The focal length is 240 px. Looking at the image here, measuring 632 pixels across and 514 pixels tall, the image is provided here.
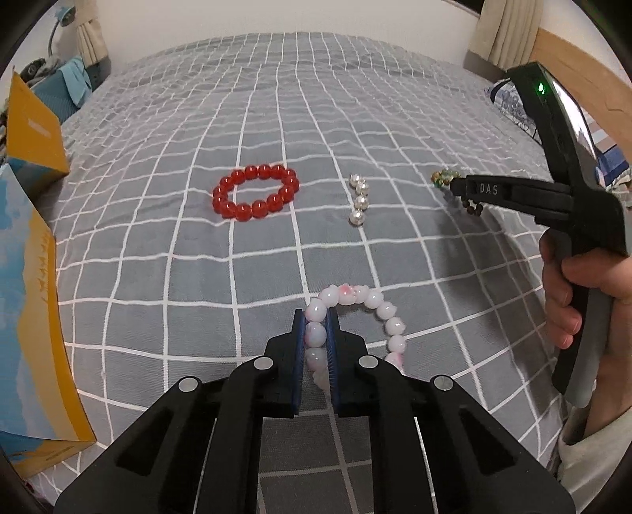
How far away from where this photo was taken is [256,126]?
276 millimetres

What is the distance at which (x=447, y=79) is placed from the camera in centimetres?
63.0

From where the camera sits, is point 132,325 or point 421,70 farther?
point 421,70

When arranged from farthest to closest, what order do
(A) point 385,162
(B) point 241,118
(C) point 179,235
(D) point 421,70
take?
(D) point 421,70
(B) point 241,118
(A) point 385,162
(C) point 179,235

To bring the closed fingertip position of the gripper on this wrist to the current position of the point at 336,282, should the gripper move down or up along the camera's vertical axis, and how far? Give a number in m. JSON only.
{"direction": "up", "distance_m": 0.020}

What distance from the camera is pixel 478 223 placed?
0.679ft

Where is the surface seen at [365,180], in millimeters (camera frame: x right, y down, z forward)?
(48, -75, 218)

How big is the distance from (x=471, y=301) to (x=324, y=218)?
0.443 feet

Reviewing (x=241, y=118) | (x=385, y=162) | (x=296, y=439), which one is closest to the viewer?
(x=296, y=439)

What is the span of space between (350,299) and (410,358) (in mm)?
55

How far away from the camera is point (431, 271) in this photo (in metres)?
0.17

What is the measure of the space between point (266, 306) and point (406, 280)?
99 millimetres

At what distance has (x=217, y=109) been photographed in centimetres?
32.0

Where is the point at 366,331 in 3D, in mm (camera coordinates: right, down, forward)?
(32, 45, 145)

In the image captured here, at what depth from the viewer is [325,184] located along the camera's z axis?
0.21 meters

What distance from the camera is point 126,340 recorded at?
0.12 m

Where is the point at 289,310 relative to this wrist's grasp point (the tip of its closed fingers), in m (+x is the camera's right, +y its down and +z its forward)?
(-0.015, -0.004, 0.018)

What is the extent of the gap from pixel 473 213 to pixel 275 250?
200 millimetres

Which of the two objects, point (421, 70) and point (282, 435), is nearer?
point (282, 435)

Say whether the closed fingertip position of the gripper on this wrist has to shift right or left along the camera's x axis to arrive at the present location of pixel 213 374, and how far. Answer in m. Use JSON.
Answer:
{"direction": "left", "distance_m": 0.059}

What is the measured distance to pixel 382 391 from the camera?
0.06 metres

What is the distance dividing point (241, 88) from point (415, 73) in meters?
0.60

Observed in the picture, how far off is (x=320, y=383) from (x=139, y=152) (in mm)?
334

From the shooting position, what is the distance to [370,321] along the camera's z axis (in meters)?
0.15

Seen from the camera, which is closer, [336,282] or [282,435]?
[282,435]

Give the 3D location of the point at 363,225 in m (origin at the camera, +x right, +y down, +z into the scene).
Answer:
(0.038, -0.026, 0.187)

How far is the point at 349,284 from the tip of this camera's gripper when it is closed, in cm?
4.2
